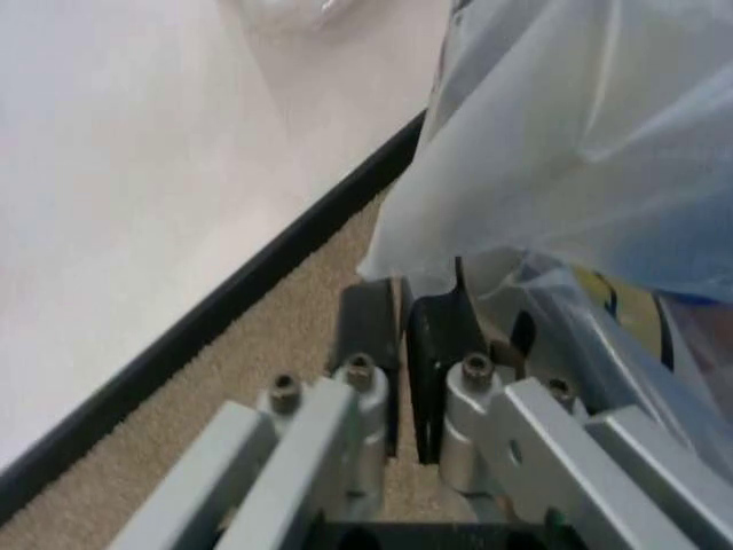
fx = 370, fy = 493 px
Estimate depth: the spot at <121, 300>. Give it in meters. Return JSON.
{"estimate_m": 0.359}
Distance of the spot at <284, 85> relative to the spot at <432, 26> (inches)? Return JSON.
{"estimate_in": 7.4}
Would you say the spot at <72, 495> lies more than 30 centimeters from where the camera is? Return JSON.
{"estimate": true}
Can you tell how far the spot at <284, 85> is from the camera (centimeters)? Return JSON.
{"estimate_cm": 35.2}
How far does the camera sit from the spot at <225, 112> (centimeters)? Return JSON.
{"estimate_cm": 33.0}
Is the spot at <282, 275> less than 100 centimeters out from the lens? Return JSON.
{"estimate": true}
